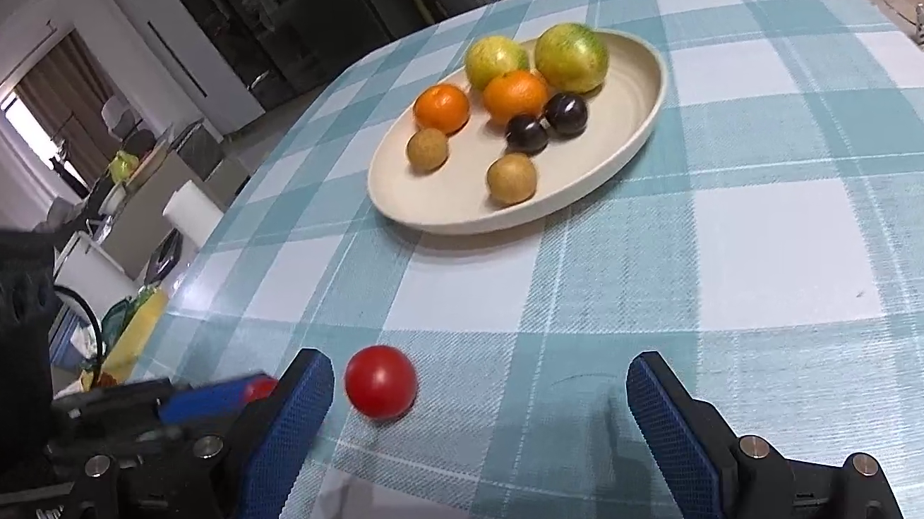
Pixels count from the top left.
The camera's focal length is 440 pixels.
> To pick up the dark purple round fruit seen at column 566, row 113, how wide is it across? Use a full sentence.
A grasp on the dark purple round fruit seen at column 566, row 113 requires a jaw opening of about 1.0 in.
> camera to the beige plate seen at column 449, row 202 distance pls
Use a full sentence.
Relative to the camera, the beige plate seen at column 449, row 202 sits at a depth of 10.5 in.
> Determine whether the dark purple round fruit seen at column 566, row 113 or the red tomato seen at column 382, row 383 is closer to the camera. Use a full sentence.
Between the red tomato seen at column 382, row 383 and the dark purple round fruit seen at column 566, row 113, the nearer to the camera turns out to be the red tomato.
